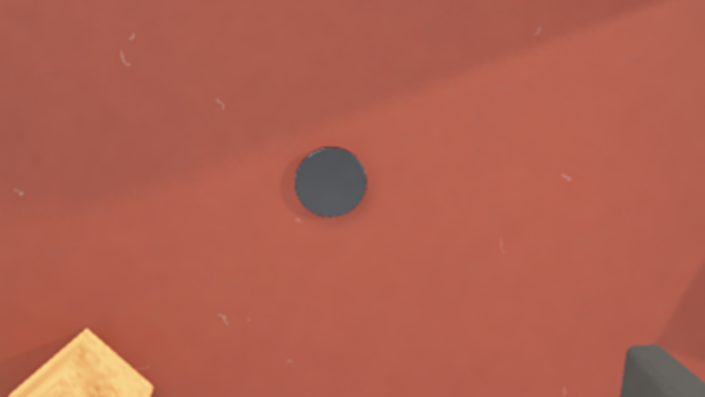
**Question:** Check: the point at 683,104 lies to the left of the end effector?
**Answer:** No.

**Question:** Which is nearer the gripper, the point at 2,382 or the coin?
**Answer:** That would be the coin.

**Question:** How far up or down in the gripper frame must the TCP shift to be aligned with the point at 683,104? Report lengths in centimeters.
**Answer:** The point at 683,104 is 2.6 cm up.

